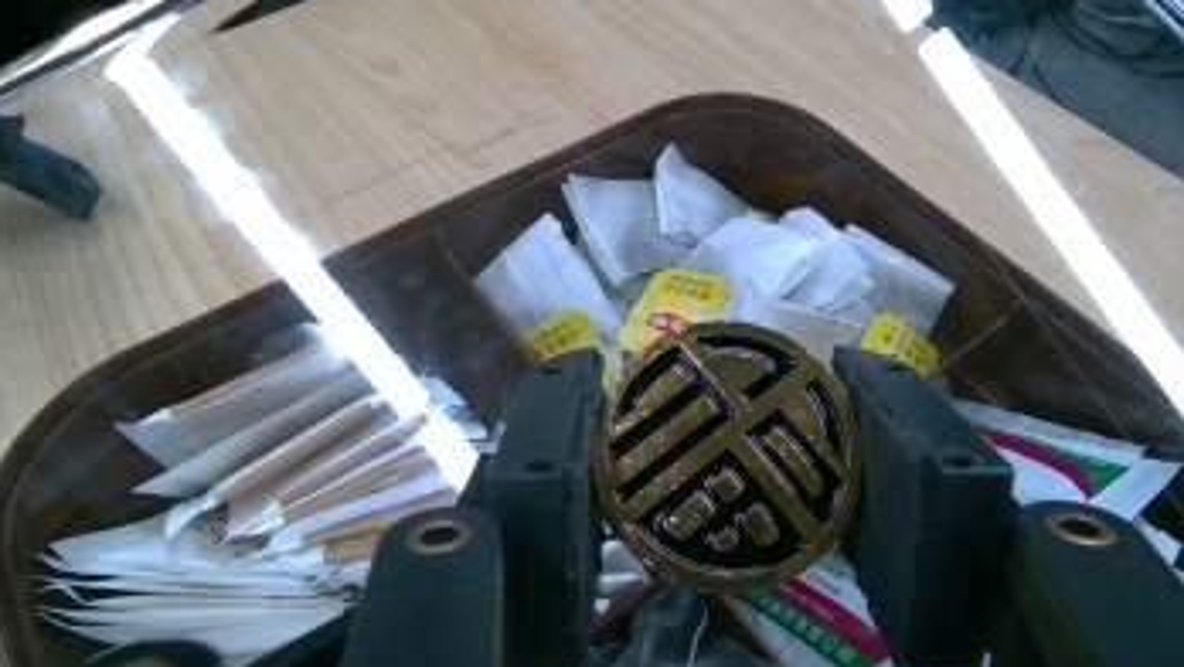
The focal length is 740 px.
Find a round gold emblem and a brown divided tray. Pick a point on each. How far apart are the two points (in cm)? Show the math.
Round gold emblem: at (722, 454), depth ≈ 9.1 cm
Brown divided tray: at (1036, 362), depth ≈ 21.9 cm
Gap across the image ≈ 10.5 cm
Depth gap = 21.9 − 9.1 = 12.8 cm
Total distance = √(gap across the image² + depth gap²) = √(10.5² + 12.8²) = 16.6 cm
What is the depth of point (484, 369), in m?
0.219
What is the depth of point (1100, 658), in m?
0.053
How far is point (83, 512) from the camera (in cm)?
18.3
